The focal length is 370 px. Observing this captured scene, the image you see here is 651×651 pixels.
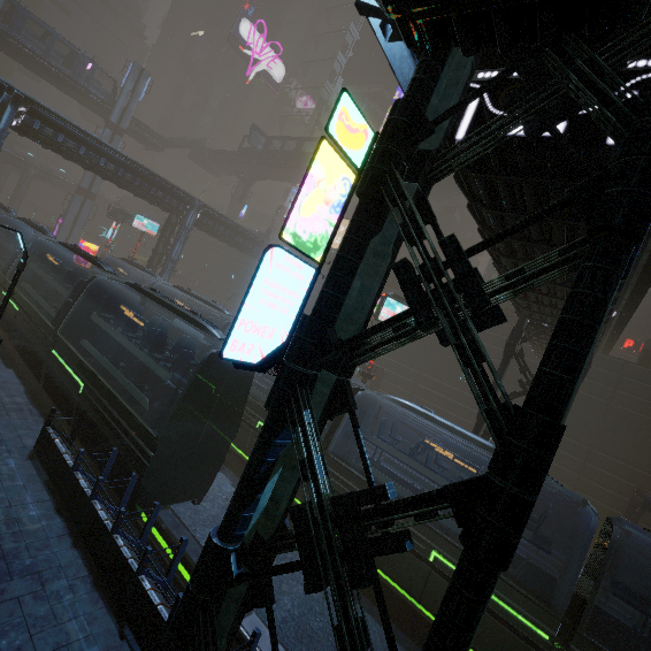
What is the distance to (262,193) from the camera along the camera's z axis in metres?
69.7

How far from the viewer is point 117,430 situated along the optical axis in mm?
10603

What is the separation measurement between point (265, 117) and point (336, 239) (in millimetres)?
37821

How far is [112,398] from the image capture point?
36.6ft

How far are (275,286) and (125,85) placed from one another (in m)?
55.1

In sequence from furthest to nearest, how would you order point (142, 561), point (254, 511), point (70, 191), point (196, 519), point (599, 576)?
point (70, 191)
point (196, 519)
point (599, 576)
point (142, 561)
point (254, 511)

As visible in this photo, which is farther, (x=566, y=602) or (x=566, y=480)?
(x=566, y=480)

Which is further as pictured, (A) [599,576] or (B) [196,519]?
(B) [196,519]

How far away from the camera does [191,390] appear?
9833 mm

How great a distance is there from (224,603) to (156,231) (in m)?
38.2

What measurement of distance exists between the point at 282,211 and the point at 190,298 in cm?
2133

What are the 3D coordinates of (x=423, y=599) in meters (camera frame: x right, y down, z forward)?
(3.03, 8.47, 11.91)

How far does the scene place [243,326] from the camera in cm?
385

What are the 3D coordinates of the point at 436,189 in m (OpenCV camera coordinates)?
(11.41, -14.17, 37.74)

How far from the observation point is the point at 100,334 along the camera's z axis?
15146mm

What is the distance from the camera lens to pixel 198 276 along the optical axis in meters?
49.9

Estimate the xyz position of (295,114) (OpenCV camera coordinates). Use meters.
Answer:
(-6.04, -41.34, 69.91)

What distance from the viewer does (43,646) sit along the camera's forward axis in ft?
20.2

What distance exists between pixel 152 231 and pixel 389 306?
28709mm

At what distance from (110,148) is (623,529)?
136 feet

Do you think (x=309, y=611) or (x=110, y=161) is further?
(x=110, y=161)

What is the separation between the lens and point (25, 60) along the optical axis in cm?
3830

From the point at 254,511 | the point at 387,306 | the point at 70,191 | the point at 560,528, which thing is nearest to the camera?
the point at 254,511
